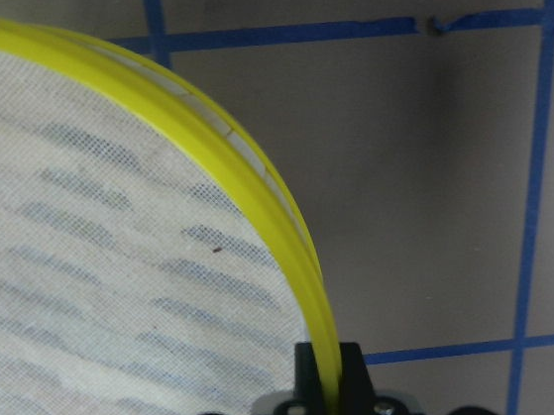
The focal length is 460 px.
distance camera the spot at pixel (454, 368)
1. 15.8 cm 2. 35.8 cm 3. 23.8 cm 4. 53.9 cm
2
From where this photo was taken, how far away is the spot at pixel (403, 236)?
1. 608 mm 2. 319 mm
2
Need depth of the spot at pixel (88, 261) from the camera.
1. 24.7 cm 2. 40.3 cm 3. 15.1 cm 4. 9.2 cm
3
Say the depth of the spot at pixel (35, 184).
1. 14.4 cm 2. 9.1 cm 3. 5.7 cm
1
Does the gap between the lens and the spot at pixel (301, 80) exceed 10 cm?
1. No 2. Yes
2
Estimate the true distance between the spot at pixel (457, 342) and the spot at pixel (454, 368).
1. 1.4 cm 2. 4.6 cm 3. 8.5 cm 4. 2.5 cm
4
